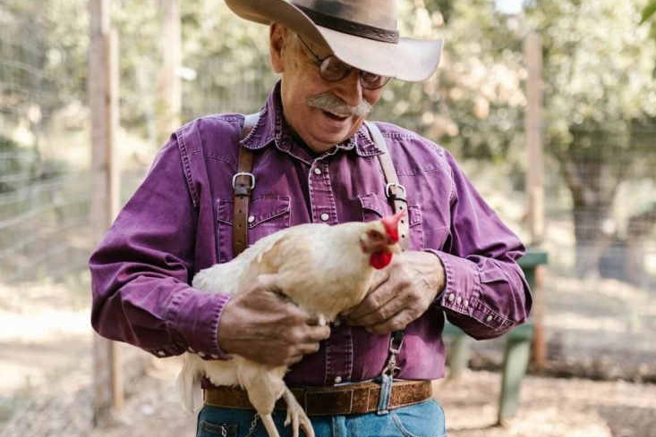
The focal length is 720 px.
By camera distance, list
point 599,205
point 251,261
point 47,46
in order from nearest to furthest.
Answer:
point 251,261, point 47,46, point 599,205

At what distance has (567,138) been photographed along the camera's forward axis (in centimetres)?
818

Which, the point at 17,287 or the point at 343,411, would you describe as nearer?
the point at 343,411

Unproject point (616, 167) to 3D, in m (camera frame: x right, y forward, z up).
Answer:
(2.99, 7.63, 0.53)

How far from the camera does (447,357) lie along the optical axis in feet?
21.1

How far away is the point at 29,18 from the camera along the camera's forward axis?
5512 mm

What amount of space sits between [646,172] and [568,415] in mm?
2992

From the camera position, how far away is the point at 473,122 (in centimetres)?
791

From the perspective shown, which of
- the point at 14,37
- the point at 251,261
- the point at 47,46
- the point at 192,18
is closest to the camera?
the point at 251,261

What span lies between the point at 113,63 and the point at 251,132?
3515 mm

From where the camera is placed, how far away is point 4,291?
25.2ft

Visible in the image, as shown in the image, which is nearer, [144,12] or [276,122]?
[276,122]

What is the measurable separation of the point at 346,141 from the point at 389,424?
0.73 m

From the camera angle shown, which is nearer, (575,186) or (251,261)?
(251,261)

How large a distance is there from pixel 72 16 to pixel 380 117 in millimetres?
4810

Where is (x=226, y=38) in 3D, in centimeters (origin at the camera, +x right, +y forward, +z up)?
(-129, 922, 228)

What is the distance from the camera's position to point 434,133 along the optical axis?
7885 millimetres

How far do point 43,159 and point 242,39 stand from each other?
3.21 meters

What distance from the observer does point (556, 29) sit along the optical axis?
9.16 metres

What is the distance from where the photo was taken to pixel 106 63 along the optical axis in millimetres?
5023

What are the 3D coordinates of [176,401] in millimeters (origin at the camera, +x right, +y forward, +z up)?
(-1242, 5868, -1506)

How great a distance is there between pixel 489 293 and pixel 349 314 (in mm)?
408

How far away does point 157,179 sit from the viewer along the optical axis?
5.90 ft
